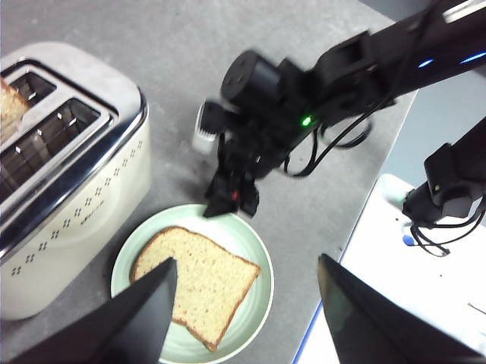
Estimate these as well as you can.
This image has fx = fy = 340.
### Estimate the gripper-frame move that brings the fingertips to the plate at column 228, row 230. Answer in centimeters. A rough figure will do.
left 3 centimeters, then down 17 centimeters, then forward 34 centimeters

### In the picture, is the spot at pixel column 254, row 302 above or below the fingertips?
below

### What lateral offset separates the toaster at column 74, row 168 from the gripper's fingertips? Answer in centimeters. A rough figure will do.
left 15 centimeters

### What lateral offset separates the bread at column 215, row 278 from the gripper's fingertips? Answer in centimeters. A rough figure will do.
left 4 centimeters

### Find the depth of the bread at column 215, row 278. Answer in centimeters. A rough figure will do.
45 centimeters

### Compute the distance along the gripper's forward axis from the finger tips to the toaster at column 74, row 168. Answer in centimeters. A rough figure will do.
18 centimeters

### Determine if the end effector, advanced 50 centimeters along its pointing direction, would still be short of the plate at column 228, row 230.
no

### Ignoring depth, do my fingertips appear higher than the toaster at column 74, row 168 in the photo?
no

